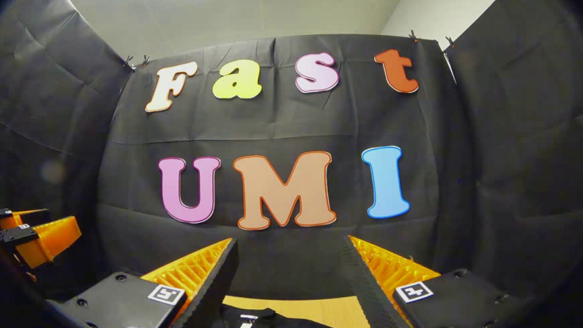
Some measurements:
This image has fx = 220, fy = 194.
How far away does the surface at x=167, y=167 sit from the point where this was shot in centimeters? A rough figure will do.
Answer: 83 cm.
The surface at x=275, y=255 and the surface at x=270, y=90: how much farther off is the second one in centimeters? A rough figure will do.
Answer: 18 cm.
So how far away from us is the surface at x=245, y=267 in this picture in centimeters? A rough figure will do.
Answer: 72 cm.
Depth-wise, the surface at x=106, y=218 or the surface at x=124, y=119: which comes first?
Answer: The surface at x=106, y=218.
Length of the straight line joining the surface at x=245, y=267 and the surface at x=167, y=167 in centimeters? A rough figure will do.
Answer: 56 cm.
